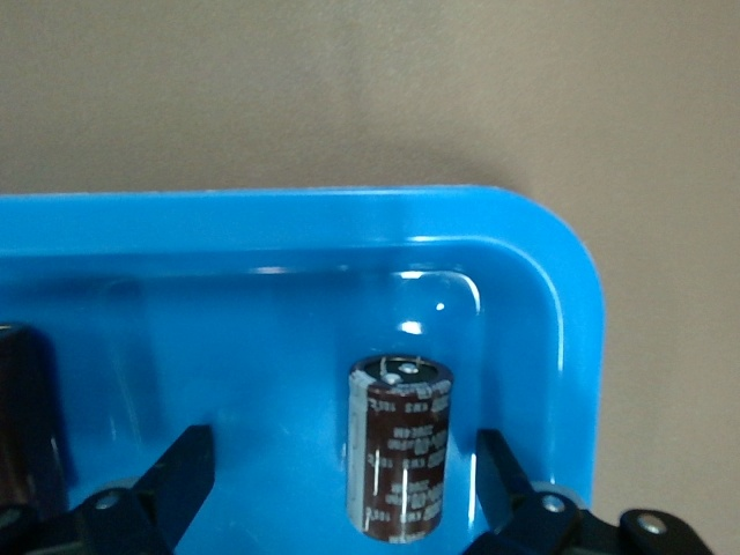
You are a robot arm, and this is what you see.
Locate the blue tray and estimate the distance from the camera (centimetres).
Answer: (555, 301), 11.0 centimeters
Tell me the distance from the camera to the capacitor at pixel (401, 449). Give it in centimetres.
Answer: 11.9 centimeters
